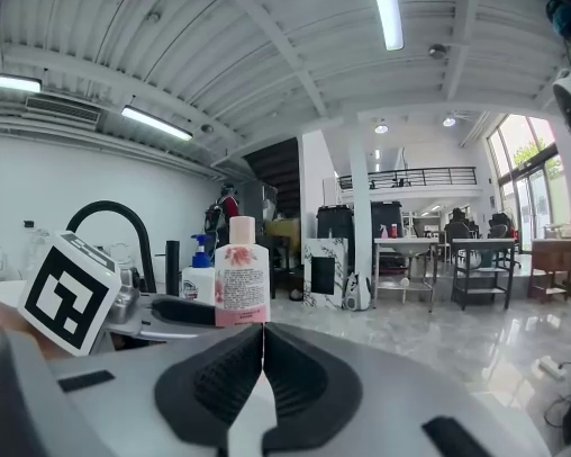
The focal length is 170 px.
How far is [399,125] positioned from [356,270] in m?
6.145

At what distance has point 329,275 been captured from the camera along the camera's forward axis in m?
1.948

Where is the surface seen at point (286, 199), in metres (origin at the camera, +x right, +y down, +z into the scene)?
(0.022, -0.773, 4.573)

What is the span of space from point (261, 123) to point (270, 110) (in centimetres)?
38.1

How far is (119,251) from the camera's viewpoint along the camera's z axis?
2228 millimetres

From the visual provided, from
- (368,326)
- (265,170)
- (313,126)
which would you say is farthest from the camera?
(265,170)

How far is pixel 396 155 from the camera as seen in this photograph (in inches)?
306.06

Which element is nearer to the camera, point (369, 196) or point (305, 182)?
point (369, 196)

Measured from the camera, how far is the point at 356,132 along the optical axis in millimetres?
2319

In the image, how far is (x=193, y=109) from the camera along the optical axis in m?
2.278

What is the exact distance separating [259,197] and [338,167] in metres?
5.158

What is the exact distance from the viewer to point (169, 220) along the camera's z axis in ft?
11.264

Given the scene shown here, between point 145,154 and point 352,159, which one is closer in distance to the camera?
point 352,159

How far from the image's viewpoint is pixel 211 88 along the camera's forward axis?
6.511 ft

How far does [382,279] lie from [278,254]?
165.9cm

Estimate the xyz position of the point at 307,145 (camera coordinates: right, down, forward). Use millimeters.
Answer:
(451, -1622, 3215)

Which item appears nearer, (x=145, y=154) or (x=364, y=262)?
(x=364, y=262)

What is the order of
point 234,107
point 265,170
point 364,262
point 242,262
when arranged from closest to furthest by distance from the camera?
1. point 242,262
2. point 364,262
3. point 234,107
4. point 265,170

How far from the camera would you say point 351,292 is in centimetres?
186.9

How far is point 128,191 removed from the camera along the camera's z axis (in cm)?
264.0

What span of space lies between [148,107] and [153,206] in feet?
6.728

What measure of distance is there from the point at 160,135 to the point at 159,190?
122.8 centimetres

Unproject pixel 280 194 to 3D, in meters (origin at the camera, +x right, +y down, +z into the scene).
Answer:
(-0.129, -0.937, 4.617)
